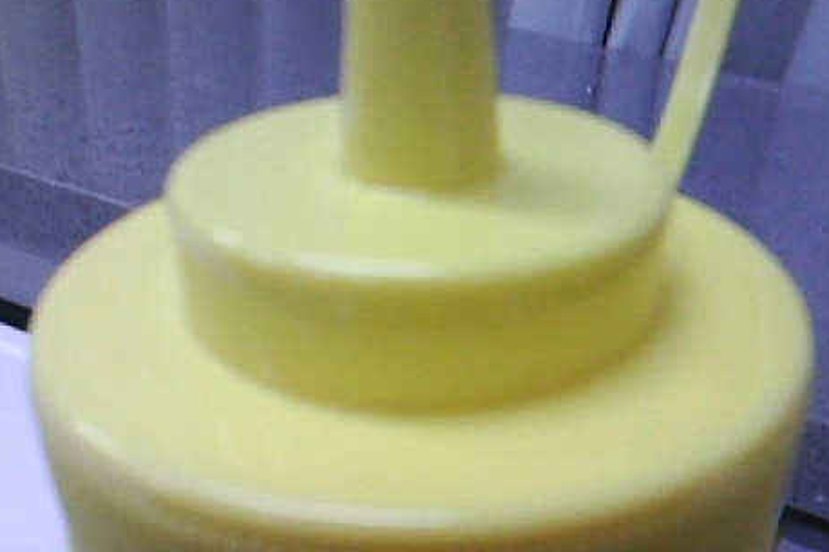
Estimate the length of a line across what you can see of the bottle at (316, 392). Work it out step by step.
Physical size ≈ 5.4 cm
Endpoints: (37, 392), (808, 392)
Size in pixels = 808 - 37 = 771 px
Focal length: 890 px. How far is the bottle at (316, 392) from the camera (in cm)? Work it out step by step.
Distance from the camera = focal length * physical size / size in pixels = 890 * 5.4 / 771 = 6.2 cm
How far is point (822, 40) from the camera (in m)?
0.86
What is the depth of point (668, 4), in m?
0.87
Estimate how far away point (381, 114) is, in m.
0.06
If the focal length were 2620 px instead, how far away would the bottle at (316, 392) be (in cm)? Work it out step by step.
Distance from the camera = focal length * physical size / size in pixels = 2620 * 5.4 / 771 = 18.4 cm
